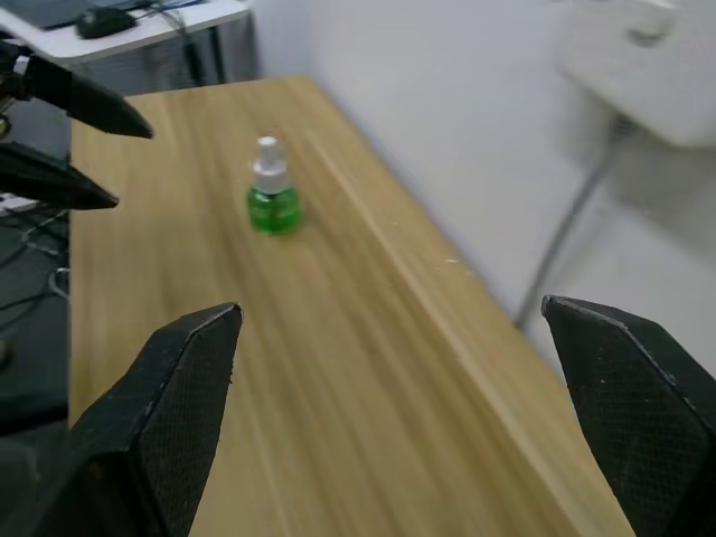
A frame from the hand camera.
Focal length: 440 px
Compute the depth difference, the point at [175, 212] minus the point at [487, 416]. Reply in plain English.
Answer: Approximately 11.2 centimetres.
What's the camera's distance to the point at [471, 445]? Reply in plain English.
Answer: That's 25.6 centimetres.
At what distance from the camera does the point at [142, 24] appear? Reply in plain English.
Answer: Around 79.5 centimetres.
If I drew a straight line from the point at [471, 445] to the point at [371, 276], how long would it be? Reply in plain English.
Answer: About 14.3 centimetres, straight-line.
How far away from the viewer does the point at [412, 291] sit? Reply in plain English.
Answer: 33.8 centimetres or so.
How far off is the point at [371, 276] from whoever took this picture? Reply in plain English.
Answer: I'd estimate 34.5 centimetres.
